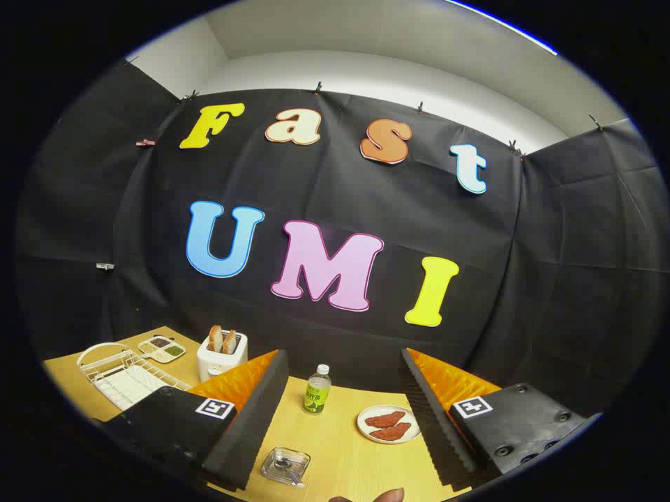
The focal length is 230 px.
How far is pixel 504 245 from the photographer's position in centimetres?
77.7

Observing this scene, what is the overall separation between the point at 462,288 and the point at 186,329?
1162 millimetres

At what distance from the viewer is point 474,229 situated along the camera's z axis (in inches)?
30.79

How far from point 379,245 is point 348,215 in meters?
0.161

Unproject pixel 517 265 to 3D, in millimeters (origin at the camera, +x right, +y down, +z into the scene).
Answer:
(783, 65, 755)

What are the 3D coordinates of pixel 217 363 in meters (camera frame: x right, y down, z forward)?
(-0.300, 0.316, 0.450)

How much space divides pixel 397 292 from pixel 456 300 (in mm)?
252

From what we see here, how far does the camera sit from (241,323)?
30.42 inches

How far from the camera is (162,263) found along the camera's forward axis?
0.784m

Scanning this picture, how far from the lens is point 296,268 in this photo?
78.0 cm

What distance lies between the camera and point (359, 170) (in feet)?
2.600

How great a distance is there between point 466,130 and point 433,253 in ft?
2.320

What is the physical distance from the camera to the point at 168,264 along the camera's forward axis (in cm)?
78.4

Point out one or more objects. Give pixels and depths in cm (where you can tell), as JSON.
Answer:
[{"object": "white toaster", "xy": [221, 360], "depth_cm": 46.3}, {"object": "small clear basket", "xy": [285, 465]}, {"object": "white wire dish rack", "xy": [125, 376]}, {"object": "small divided tray", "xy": [160, 347]}, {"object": "yellowish wooden table", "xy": [342, 446]}, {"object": "small green-labelled bottle", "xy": [317, 390], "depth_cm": 46.3}]

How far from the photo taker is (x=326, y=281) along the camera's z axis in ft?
2.552
